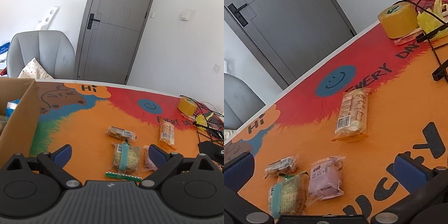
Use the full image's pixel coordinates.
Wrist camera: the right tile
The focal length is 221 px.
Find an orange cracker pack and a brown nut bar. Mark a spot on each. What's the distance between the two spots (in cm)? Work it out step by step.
Orange cracker pack: at (353, 115), depth ≈ 29.2 cm
Brown nut bar: at (282, 166), depth ≈ 30.5 cm
Offset in the image plane ≈ 12.5 cm
Depth offset = 30.5 - 29.2 = 1.3 cm
Distance = sqrt(offset in the image plane^2 + depth offset^2) = sqrt(12.5^2 + 1.3^2) = 12.6 cm
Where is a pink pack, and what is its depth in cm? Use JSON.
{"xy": [326, 178], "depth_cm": 23.2}
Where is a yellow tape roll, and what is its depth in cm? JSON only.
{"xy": [397, 21], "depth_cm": 39.7}
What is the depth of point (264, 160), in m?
0.381
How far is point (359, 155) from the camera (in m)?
0.267
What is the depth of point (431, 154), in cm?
20.7
